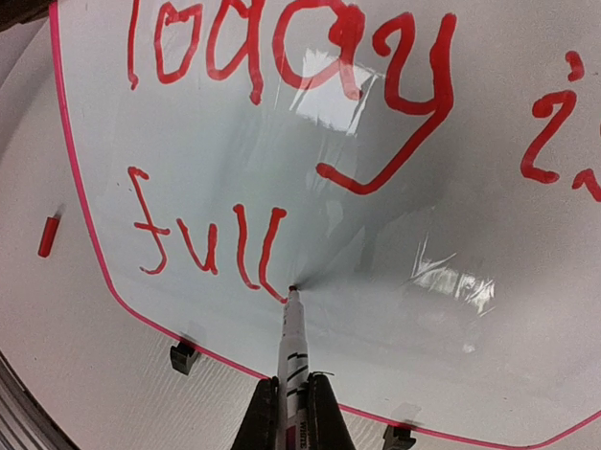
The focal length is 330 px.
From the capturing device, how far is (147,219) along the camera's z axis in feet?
0.495

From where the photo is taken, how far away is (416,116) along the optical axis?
0.280 ft

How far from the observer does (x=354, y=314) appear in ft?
0.462

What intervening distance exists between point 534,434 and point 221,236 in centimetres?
24.4

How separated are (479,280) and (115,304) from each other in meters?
0.269

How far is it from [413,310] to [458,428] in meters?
0.128

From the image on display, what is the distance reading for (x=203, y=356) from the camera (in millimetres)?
232

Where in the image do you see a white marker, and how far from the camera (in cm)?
[291, 344], 10.6 cm

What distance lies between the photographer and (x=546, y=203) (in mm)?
84

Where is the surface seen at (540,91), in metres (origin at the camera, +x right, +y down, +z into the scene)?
(0.065, -0.036, 0.068)

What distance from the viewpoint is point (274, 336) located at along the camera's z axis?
17.1cm

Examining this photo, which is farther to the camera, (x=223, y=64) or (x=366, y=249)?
(x=366, y=249)

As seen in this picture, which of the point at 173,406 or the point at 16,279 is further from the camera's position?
the point at 16,279

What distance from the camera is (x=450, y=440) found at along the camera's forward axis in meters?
0.199

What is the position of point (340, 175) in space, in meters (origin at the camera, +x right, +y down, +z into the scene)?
(0.013, -0.016, 0.104)

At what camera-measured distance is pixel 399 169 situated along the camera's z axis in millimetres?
96

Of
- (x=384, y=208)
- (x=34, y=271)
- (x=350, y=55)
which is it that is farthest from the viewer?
(x=34, y=271)
